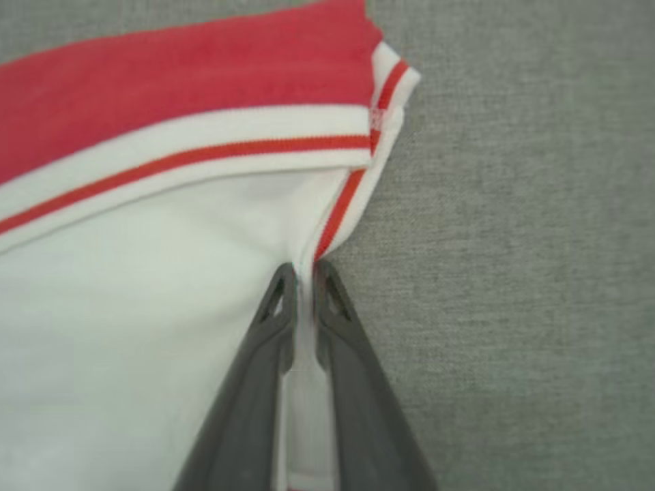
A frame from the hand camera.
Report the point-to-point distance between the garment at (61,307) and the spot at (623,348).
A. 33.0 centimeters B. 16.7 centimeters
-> B
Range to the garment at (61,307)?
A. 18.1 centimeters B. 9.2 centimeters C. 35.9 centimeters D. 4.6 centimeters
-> B
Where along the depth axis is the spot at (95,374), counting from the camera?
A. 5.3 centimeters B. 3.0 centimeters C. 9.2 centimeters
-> C
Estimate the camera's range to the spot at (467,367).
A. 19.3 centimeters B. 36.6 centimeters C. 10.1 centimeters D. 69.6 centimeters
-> C
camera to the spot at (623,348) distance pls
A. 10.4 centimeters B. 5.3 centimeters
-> A
